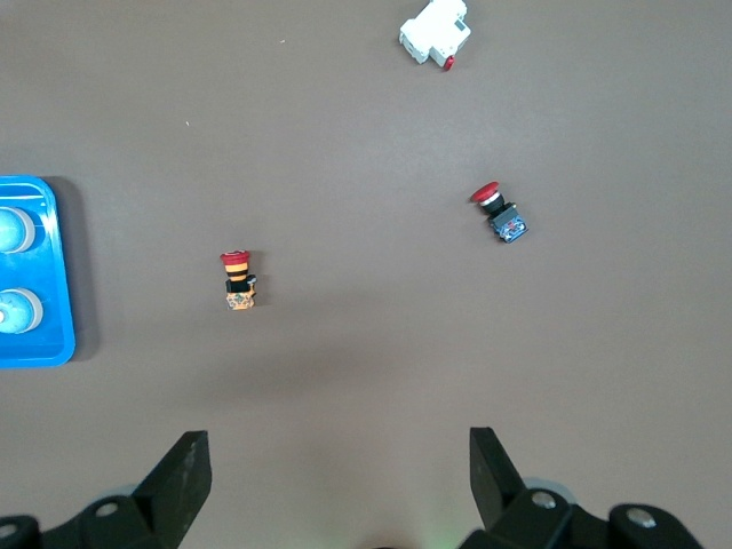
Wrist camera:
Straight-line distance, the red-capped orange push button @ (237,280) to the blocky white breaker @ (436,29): forty centimetres.
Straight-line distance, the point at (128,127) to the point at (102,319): twenty-seven centimetres.
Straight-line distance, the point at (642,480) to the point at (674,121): fifty-one centimetres.
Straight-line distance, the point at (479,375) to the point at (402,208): twenty-six centimetres.
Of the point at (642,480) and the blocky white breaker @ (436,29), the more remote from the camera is the point at (642,480).
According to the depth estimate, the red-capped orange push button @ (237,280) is fifty-nine centimetres from the camera.
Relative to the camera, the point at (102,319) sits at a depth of sixty-three centimetres.
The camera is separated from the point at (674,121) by fifty-seven centimetres.
